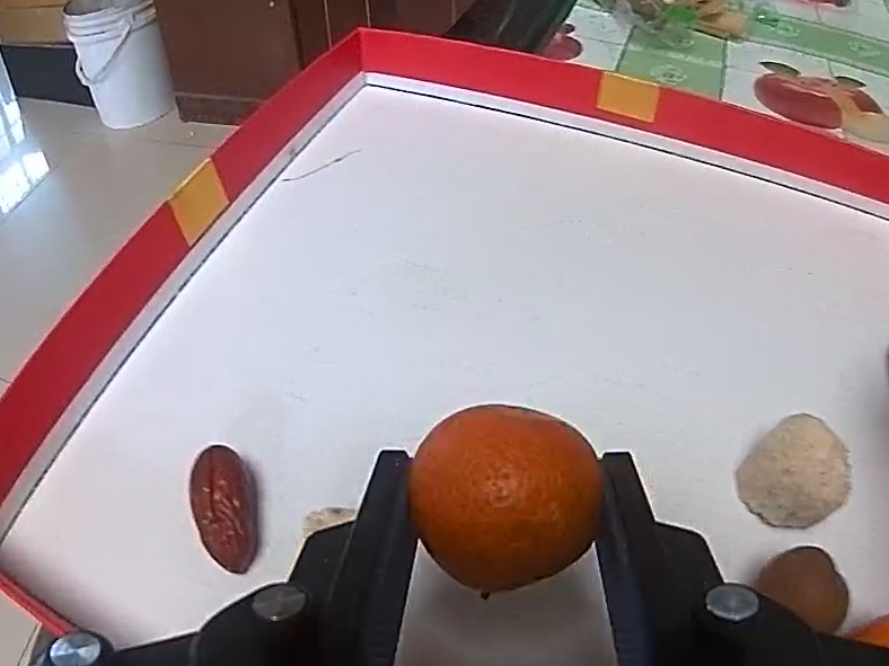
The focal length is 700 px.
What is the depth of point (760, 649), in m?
0.068
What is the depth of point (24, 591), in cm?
13.8
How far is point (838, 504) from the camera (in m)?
0.160
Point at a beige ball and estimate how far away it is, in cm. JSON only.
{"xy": [797, 472], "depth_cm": 15.9}
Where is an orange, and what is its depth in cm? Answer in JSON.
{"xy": [502, 487], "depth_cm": 10.0}
